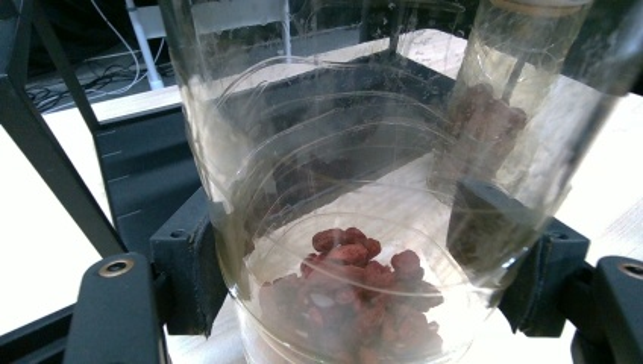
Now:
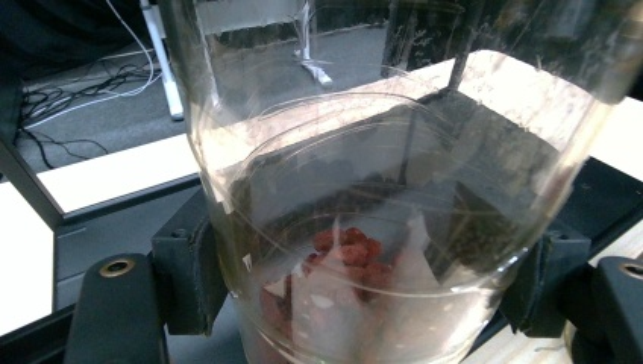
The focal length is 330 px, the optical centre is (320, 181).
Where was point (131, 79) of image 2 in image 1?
[117, 79]
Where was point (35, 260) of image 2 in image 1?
[80, 152]
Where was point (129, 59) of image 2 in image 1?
[115, 60]
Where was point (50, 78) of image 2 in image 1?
[36, 78]
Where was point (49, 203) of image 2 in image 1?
[90, 111]
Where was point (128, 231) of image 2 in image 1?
[145, 132]
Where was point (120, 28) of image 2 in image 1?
[107, 29]
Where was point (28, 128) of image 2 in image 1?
hidden
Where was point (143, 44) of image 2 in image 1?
[129, 45]
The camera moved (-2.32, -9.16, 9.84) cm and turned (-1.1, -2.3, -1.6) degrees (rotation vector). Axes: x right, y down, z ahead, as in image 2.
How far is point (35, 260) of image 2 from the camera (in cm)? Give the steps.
Match in image 1: (80, 152)
Lens distortion: small
Without the rotation = (80, 152) rotated by (1.1, 2.3, 1.6) degrees = (100, 140)
Disparity in y = 140 - 260 = -120 px
Pixels from centre = 140 - 181 = -41 px
Depth = (focal length × move down - pixels from centre × move ahead) / disparity = (330 × (-9.16) - (-41) × 9.84) / (-120) = (-3022.8 - (-403.44)) / (-120) = -2619.36 / (-120) = 21.8 cm
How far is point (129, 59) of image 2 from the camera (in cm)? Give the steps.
Match in image 1: (115, 60)
Lens distortion: small
Without the rotation = (115, 60) rotated by (1.1, 2.3, 1.6) degrees = (135, 50)
Disparity in y = 50 - 59 = -9 px, too small to triangulate
Estimated depth ≈ 189.7 cm
